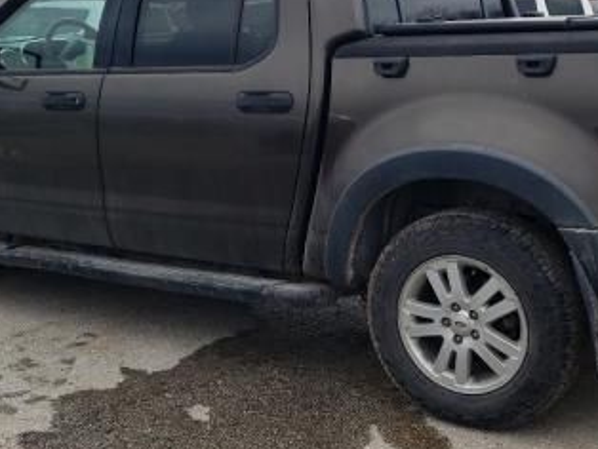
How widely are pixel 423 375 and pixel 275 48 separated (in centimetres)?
139

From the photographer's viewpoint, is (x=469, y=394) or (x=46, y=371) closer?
(x=469, y=394)

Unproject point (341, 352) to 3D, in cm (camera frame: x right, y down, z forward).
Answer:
(20, 58, 455)

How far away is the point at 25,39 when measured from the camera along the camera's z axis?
4.83m

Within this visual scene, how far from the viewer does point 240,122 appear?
3.98 metres

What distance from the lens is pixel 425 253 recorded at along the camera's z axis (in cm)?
360

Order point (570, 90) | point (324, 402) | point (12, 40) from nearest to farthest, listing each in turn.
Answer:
point (570, 90) < point (324, 402) < point (12, 40)

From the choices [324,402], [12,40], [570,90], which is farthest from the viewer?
[12,40]

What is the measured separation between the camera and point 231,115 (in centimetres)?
400

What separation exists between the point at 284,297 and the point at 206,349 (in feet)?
2.71

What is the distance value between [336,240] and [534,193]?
0.83 metres

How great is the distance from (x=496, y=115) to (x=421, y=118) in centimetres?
28

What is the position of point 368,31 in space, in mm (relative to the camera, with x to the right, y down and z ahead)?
(268, -743, 3830)

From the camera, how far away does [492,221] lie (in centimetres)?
348

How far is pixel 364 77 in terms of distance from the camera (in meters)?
3.69

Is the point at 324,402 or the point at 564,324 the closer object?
the point at 564,324

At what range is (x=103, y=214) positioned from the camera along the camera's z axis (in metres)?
4.54

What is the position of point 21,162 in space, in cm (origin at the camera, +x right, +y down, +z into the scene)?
(-130, -29, 479)

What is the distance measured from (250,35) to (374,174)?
835 mm

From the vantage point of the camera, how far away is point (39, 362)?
458 cm

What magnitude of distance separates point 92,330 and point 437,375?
1.99 m

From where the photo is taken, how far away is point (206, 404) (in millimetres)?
4033

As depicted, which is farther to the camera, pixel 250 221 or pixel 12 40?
pixel 12 40
